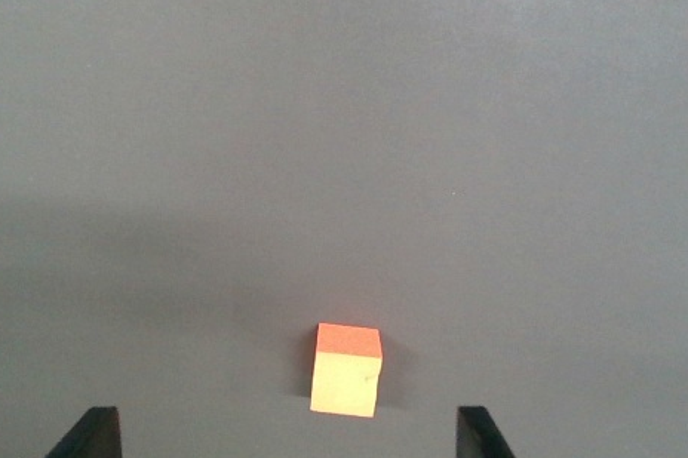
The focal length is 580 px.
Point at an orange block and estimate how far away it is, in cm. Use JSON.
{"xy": [349, 356], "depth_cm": 52.1}
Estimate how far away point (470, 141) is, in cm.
52.6
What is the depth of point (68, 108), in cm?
53.1
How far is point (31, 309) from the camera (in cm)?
58.5
